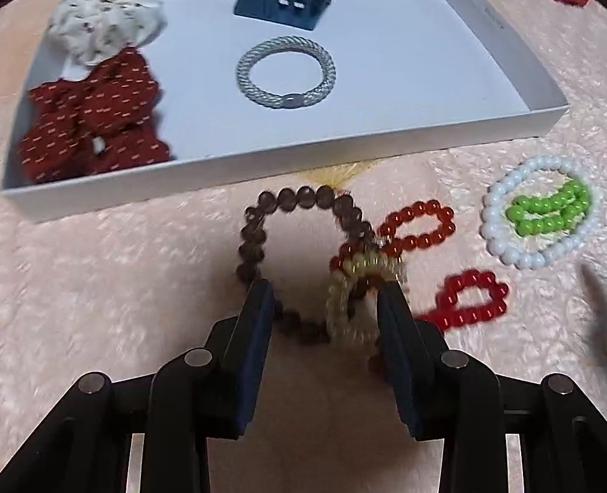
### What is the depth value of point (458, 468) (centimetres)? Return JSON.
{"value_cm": 5.2}

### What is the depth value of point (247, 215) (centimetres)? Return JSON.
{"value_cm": 16.5}

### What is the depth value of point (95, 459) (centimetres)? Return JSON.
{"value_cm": 5.4}

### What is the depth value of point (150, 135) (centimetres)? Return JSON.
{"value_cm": 15.5}

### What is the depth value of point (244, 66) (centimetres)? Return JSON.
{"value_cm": 19.6}

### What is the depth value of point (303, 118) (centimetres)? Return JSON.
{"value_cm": 18.8}

